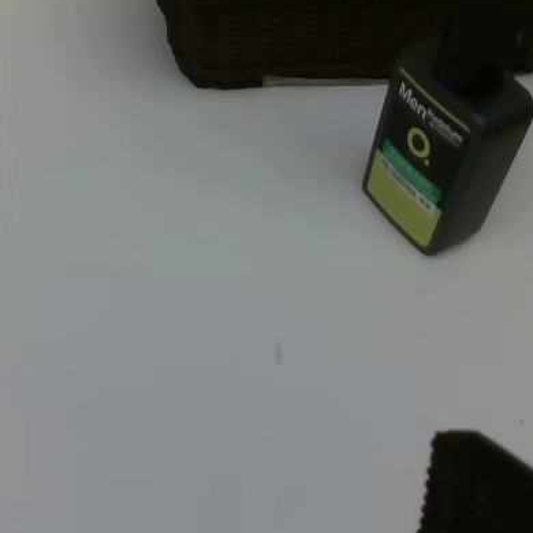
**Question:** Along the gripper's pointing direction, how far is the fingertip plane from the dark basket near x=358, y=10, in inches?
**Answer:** 15.0

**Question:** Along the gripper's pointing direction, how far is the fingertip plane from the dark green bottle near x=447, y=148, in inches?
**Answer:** 10.5

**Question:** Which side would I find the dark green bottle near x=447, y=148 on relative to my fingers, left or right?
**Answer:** right

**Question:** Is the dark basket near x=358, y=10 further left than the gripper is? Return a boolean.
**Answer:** false

